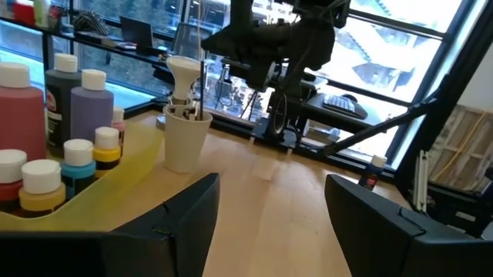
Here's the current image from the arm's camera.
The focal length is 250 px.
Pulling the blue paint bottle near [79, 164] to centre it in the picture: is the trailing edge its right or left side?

left

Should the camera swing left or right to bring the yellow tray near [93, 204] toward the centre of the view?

left

